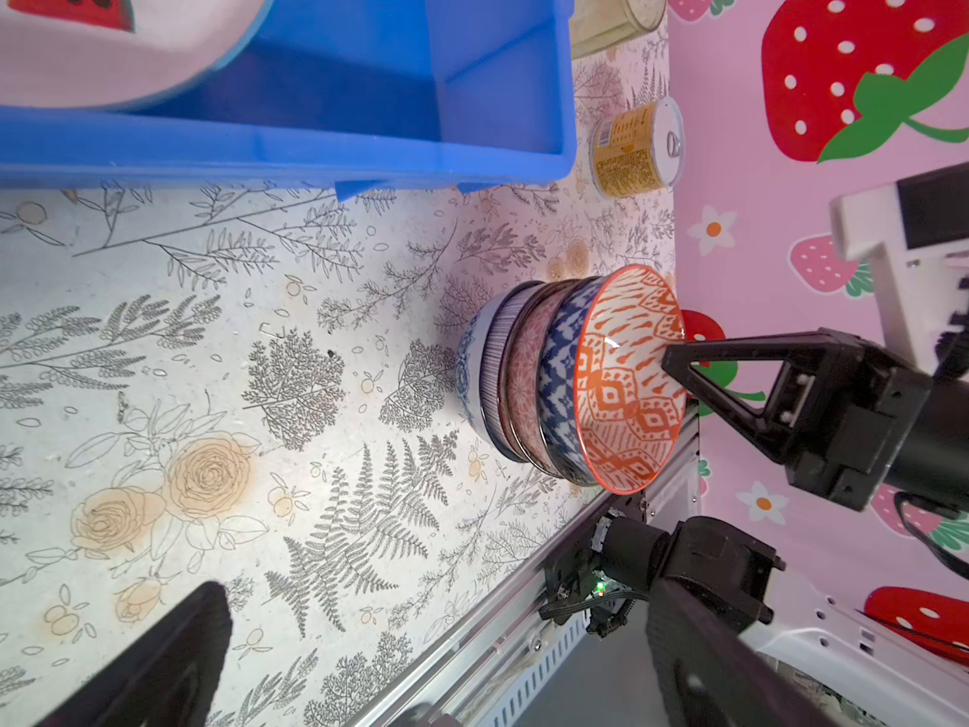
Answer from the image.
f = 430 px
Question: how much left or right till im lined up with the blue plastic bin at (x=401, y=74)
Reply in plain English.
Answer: 2.2 cm to the left to line up with the blue plastic bin.

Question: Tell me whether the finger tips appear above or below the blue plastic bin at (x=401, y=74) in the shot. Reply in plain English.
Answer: In the shot, the finger tips are below the blue plastic bin at (x=401, y=74).

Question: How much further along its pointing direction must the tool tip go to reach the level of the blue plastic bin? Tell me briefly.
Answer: It's 25.8 cm.

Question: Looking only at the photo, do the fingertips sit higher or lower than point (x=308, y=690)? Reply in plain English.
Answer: In the photo, the fingertips appear higher than point (x=308, y=690).

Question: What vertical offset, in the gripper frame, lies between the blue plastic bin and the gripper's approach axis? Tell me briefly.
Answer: Go 11.4 cm up.

